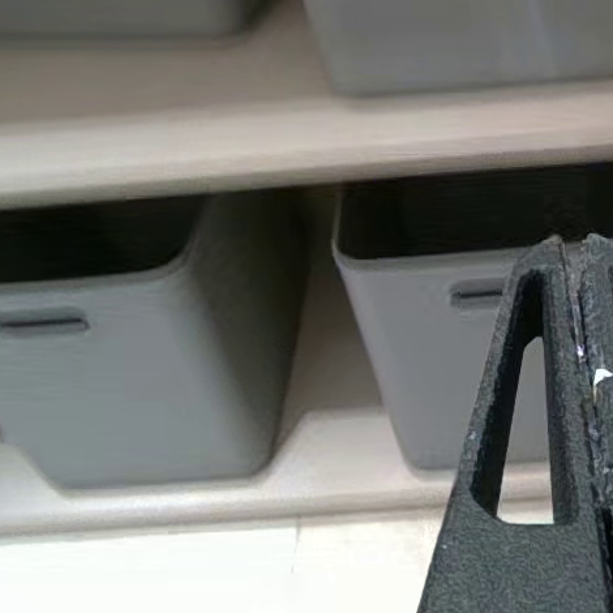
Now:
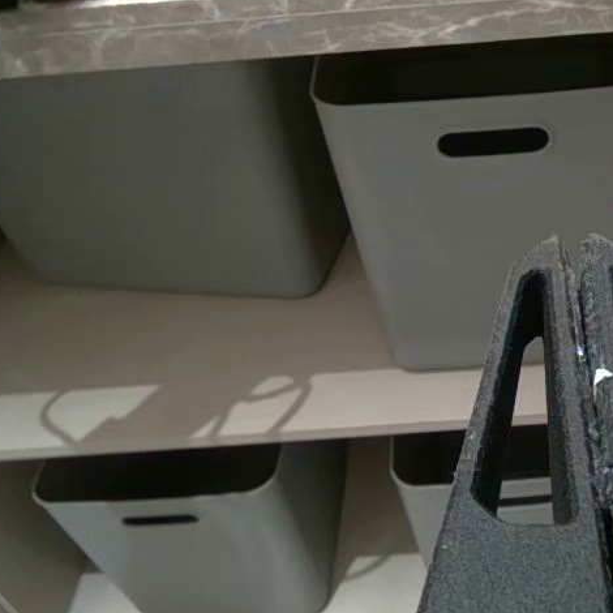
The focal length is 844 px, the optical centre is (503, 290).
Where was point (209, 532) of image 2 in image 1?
[109, 344]
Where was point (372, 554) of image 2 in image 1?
[329, 415]
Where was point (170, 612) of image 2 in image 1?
[71, 464]
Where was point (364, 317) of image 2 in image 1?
[304, 59]
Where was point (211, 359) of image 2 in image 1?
[103, 103]
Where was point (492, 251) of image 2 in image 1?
out of view
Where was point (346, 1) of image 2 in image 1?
out of view
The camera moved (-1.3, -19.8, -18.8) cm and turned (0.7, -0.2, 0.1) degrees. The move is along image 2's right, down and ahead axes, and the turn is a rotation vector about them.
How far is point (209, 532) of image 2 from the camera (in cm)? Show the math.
In image 1: (109, 344)
Lens distortion: small
Corrected for the turn = (109, 344) rotated by (-0.7, 0.2, -0.1) degrees = (112, 355)
Disparity in y = 355 − 532 = -177 px
Pixels from centre = 355 − 290 = 65 px
Depth = (focal length × move down − pixels from centre × move ahead) ÷ disparity = (844 × (-19.8) − 65 × (-18.8)) ÷ (-177) = (-16711.2 − (-1222)) ÷ (-177) = -15489.2 ÷ (-177) = 87.5 cm
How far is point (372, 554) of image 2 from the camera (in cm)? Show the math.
In image 1: (329, 415)
Lens distortion: small
Corrected for the turn = (329, 415) rotated by (-0.7, 0.2, -0.1) degrees = (332, 426)
Disparity in y = 426 − 554 = -128 px
Pixels from centre = 426 − 290 = 136 px
Depth = (focal length × move down − pixels from centre × move ahead) ÷ disparity = (844 × (-19.8) − 136 × (-18.8)) ÷ (-128) = (-16711.2 − (-2556.8)) ÷ (-128) = -14154.4 ÷ (-128) = 110.6 cm
